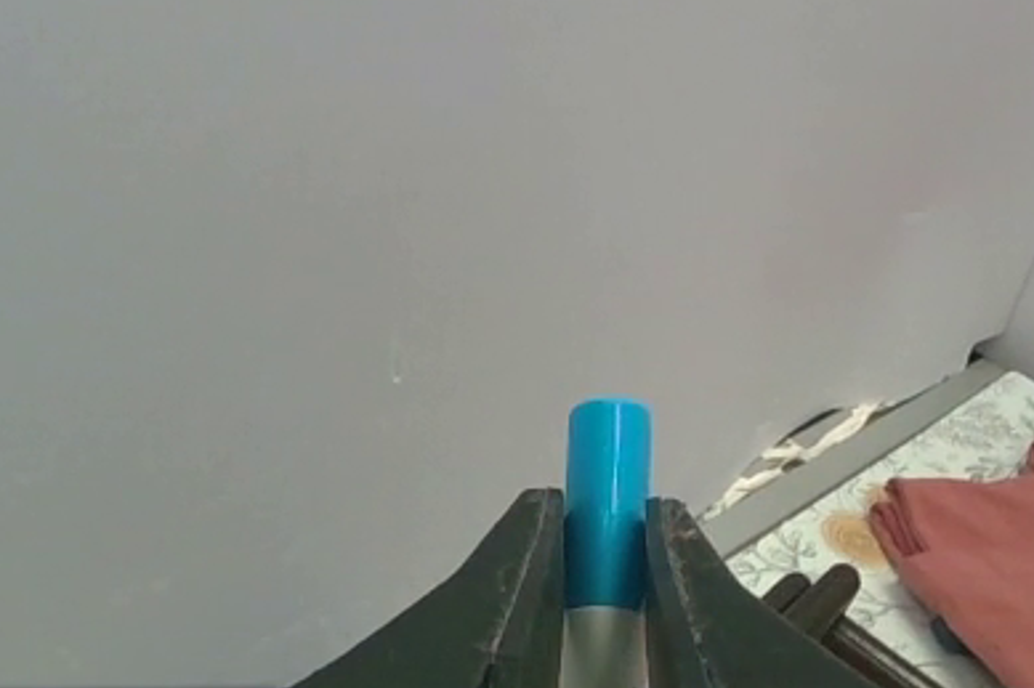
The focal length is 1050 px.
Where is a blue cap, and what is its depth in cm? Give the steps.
Pixel: (607, 429)
Opposite edges: (605, 603), (610, 399)
Size in pixels = √((610 − 605)² + (603 − 399)²) = 204 px
Physical size ≈ 2.9 cm
Distance = focal length × physical size ÷ size in pixels = 1050 × 2.9 ÷ 204 = 14.9 cm
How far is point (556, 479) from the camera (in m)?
0.422
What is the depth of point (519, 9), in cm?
28.8
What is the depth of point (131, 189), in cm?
22.9
